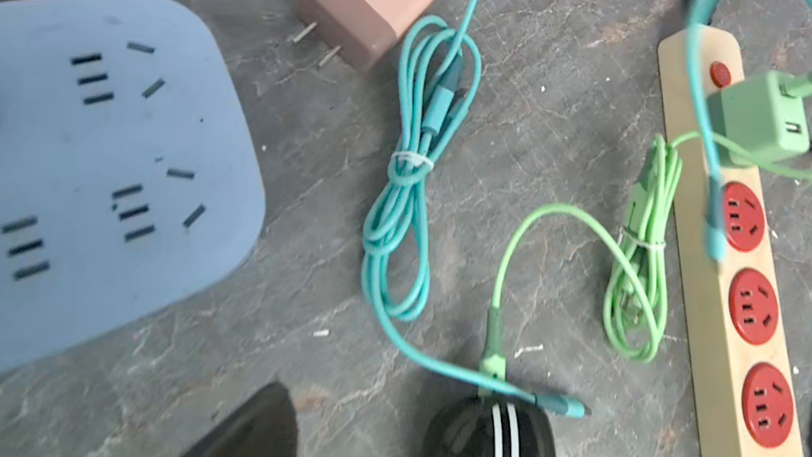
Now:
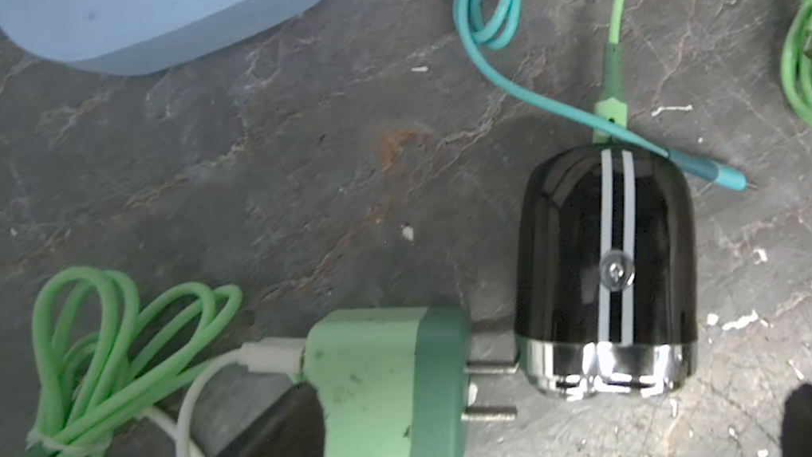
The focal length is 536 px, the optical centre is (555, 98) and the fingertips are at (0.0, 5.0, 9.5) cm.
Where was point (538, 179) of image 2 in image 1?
[437, 434]
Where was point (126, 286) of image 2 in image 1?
out of view
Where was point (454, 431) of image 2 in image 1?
out of view
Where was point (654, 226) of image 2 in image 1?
out of view
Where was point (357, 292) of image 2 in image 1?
out of view
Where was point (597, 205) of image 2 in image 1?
[486, 456]
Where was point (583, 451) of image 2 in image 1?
out of view
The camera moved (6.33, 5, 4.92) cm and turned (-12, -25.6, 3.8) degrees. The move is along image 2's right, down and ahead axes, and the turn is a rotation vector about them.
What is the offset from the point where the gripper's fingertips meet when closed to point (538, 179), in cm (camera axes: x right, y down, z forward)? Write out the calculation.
In image 1: (437, 434)
Lens distortion: small
With the camera's turn undone = (437, 434) rotated by (12, 25.6, -3.8) degrees = (698, 294)
Disparity in x = 698 - 538 = 160 px
Pixels from centre = 698 - 555 = 143 px
Depth = (focal length * move right - pixels from centre * move ahead) / disparity = (536 * 6.33 - 143 * 4.92) / 160 = (3392.88 - 703.56) / 160 = 2689.32 / 160 = 16.8 cm
Right of the camera = (x - centre x) * depth / focal length = (538 - 555) * 16.8 / 536 = -0.5 cm
Down from the camera = (y - centre y) * depth / focal length = (179 - 98) * 16.8 / 536 = 2.5 cm
Offset = (right, down, depth) - fingertips = (-0.5, 2.5, 16.8) - (0.0, 5.0, 9.5) = (-0.5, -2.5, 7.3) cm
Between the fingers? no
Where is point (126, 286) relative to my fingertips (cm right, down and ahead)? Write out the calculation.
In image 1: out of view, so can't triangulate
Depth by eye ≈ 15.8 cm
Right of the camera ≈ -12.7 cm
Down from the camera ≈ 5.2 cm
Offset = (right, down, depth) - fingertips = (-12.7, 5.2, 15.8) - (0.0, 5.0, 9.5) = (-12.7, 0.2, 6.3) cm
Between the fingers? no
